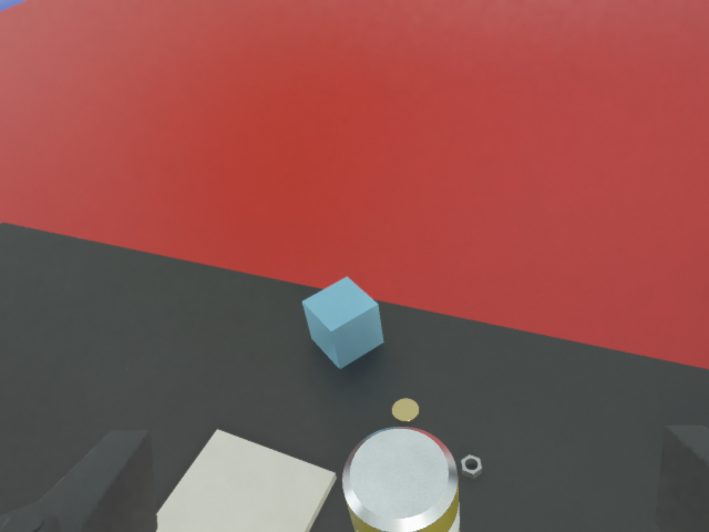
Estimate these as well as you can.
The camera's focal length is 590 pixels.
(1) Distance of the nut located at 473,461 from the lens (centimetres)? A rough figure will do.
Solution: 41 centimetres
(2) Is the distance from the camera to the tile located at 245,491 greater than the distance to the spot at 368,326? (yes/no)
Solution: no
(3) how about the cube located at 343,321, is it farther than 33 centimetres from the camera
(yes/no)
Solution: yes
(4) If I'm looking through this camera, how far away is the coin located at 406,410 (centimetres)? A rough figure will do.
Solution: 45 centimetres
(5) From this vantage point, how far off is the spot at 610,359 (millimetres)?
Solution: 465 millimetres
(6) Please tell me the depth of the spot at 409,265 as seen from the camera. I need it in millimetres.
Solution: 1616 millimetres
